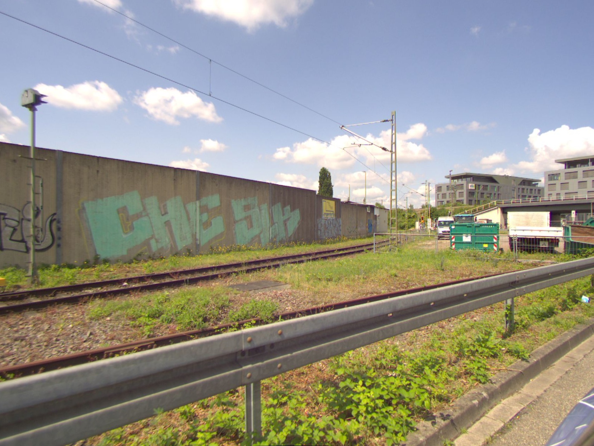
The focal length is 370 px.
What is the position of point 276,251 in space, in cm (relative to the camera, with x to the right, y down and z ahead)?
(-115, 150, 2056)

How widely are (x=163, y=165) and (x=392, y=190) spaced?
11859 mm

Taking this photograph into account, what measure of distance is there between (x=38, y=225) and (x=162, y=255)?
634cm

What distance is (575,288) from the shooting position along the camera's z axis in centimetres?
738

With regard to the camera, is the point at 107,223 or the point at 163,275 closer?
the point at 163,275

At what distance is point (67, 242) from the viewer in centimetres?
1308

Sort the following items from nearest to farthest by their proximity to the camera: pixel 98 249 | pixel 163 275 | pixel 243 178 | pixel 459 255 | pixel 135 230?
pixel 163 275 → pixel 98 249 → pixel 135 230 → pixel 459 255 → pixel 243 178

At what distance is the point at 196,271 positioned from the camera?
12.7 m

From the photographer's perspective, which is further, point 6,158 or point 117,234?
point 117,234

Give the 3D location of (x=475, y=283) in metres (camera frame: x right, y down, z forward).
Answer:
(5.04, 1.63, 10.47)

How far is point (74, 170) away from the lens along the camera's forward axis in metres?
13.2

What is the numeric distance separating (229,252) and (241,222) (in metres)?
2.51

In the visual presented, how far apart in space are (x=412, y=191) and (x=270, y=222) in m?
33.6

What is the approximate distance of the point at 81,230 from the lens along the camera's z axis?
1349cm

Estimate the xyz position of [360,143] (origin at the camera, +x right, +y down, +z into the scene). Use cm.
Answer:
(365, -438, 2107)

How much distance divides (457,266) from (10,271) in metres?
14.1

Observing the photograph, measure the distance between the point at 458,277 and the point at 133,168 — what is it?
41.7ft

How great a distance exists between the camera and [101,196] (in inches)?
553

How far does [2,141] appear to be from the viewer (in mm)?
11539

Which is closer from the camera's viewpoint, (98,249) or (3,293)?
(3,293)

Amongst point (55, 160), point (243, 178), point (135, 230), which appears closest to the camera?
point (55, 160)

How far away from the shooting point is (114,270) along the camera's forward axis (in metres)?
13.4

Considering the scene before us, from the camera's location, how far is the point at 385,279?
1077 cm
